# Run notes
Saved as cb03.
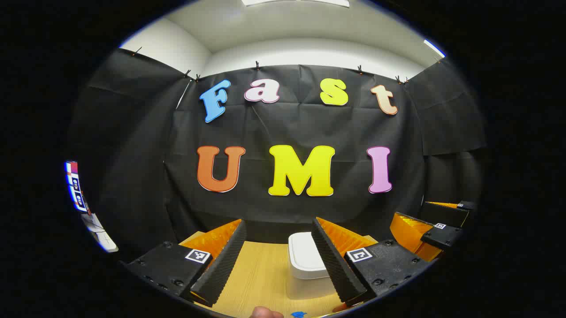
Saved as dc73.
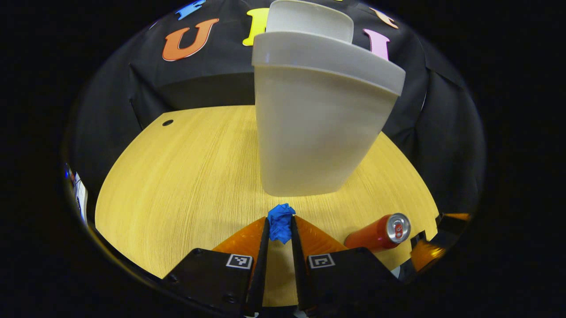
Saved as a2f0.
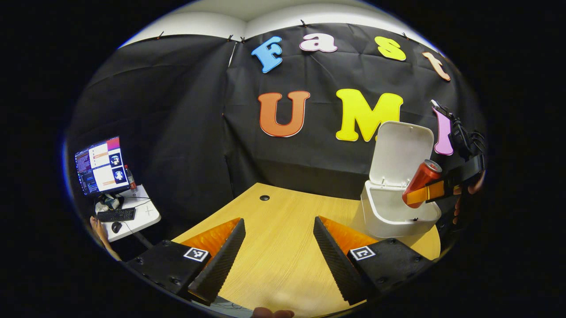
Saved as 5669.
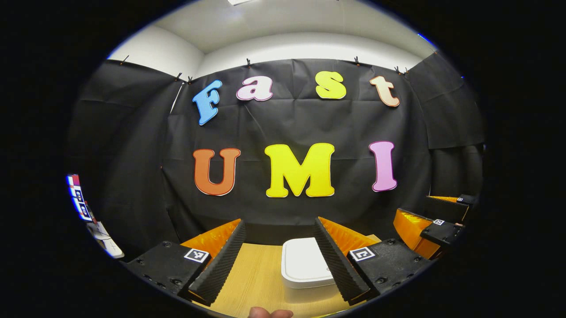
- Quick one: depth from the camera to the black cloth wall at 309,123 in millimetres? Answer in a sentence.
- That's 711 millimetres.
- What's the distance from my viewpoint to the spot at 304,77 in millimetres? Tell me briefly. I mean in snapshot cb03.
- Roughly 753 millimetres.
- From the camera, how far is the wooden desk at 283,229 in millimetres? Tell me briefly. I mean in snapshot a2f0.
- 454 millimetres.
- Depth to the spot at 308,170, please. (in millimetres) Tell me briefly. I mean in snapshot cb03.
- About 733 millimetres from the camera.
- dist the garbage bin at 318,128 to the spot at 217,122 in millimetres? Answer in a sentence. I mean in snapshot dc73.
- That's roughly 392 millimetres.
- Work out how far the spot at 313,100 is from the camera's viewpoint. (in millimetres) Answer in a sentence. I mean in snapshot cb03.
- It's 753 millimetres away.
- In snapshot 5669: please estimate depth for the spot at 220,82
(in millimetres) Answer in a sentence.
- It's roughly 735 millimetres from the lens.
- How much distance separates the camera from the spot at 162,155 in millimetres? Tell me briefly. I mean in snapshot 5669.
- About 648 millimetres from the camera.
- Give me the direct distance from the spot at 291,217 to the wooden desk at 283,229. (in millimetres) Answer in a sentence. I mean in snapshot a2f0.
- It comes to 81 millimetres.
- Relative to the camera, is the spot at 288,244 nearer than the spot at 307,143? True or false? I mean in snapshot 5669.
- True
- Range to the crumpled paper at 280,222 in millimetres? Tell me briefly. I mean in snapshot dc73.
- 141 millimetres.
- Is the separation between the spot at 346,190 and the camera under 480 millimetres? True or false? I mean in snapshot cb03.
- False
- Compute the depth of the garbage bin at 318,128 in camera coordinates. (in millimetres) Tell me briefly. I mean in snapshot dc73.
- Maybe 138 millimetres.
